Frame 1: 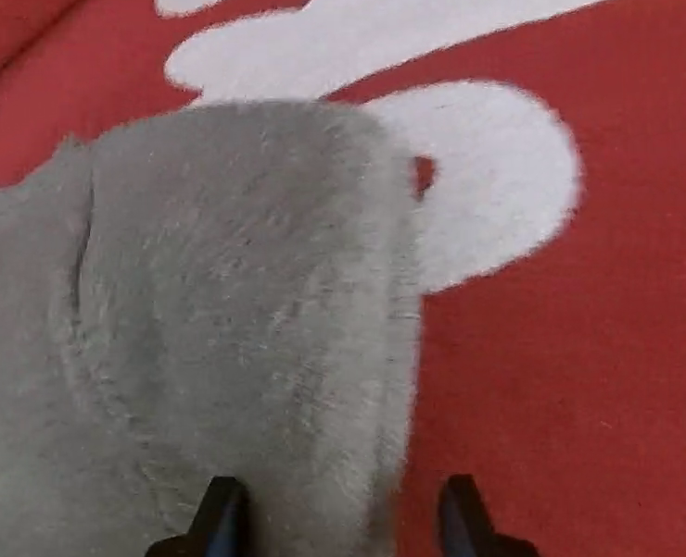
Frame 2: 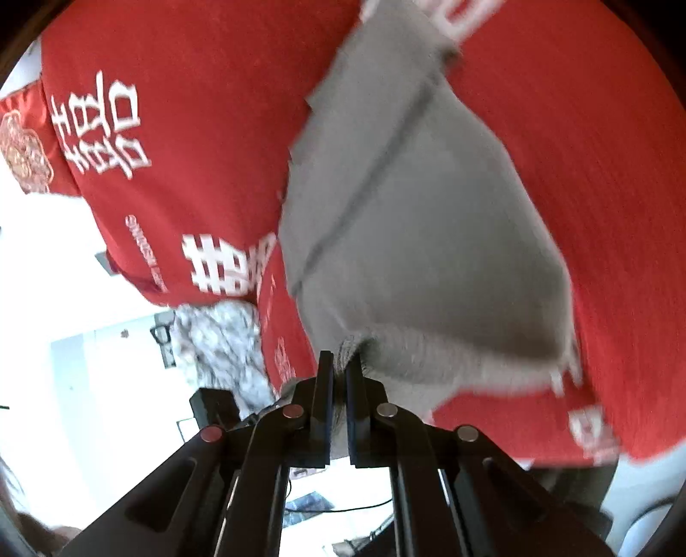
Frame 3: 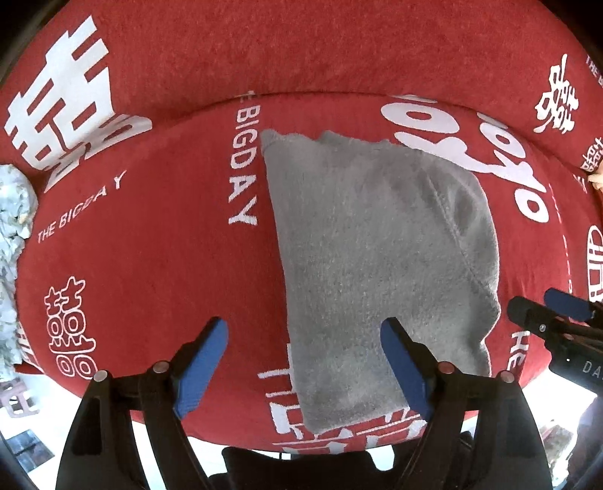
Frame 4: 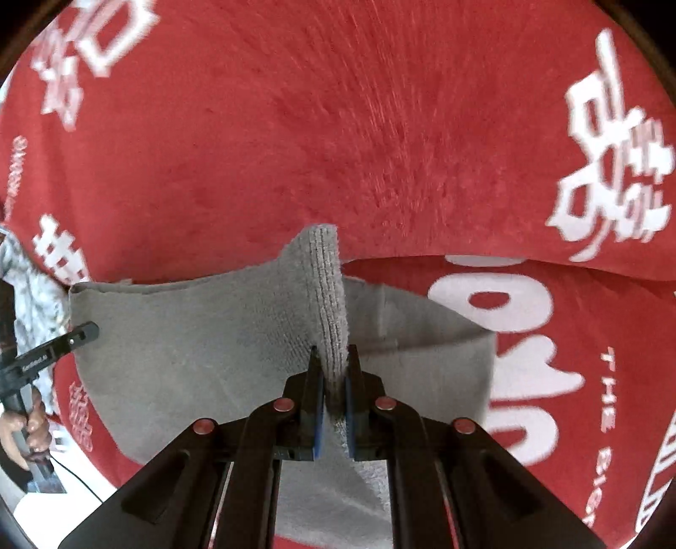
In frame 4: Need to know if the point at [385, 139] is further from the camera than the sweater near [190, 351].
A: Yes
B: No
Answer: B: No
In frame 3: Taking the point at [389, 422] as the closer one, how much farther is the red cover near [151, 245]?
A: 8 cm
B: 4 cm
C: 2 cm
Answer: B: 4 cm
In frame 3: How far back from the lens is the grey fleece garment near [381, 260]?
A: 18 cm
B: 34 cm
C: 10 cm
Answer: A: 18 cm
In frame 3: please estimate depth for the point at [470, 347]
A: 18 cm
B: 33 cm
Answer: A: 18 cm
